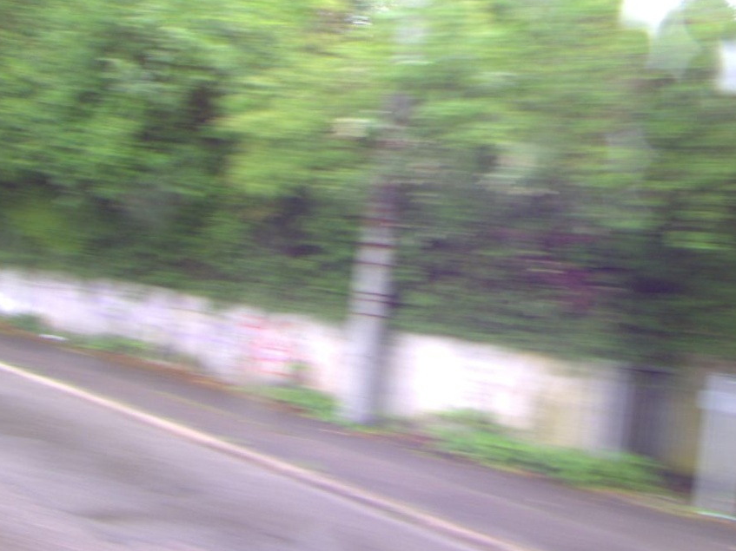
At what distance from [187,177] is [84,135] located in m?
1.63

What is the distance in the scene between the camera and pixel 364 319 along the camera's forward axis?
1006 cm

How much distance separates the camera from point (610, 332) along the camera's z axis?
323 inches

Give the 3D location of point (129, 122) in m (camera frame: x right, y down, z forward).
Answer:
(-3.29, -2.04, 12.41)

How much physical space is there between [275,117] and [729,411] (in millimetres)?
6193

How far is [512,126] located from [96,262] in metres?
8.95

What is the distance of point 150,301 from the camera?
553 inches

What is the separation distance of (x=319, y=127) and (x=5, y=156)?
21.4 feet

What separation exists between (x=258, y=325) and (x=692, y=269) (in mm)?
5941

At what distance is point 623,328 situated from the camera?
871 centimetres

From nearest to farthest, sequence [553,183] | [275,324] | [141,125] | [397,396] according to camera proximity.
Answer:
[553,183]
[397,396]
[275,324]
[141,125]

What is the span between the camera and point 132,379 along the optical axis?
1167cm

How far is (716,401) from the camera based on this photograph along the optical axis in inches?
335

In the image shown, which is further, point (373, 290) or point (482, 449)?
point (373, 290)

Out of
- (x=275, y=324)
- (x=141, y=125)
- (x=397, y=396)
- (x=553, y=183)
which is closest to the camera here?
(x=553, y=183)

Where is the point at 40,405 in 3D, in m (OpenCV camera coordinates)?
(-3.44, 1.34, 9.37)

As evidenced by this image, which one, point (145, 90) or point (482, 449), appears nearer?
point (482, 449)

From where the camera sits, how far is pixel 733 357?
8389 millimetres

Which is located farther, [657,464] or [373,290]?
[373,290]

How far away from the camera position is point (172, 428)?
8.70 m

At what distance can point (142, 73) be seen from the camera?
13249 mm

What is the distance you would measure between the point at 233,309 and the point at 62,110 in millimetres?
3781

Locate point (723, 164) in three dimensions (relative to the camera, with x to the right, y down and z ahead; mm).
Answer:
(2902, -878, 6821)
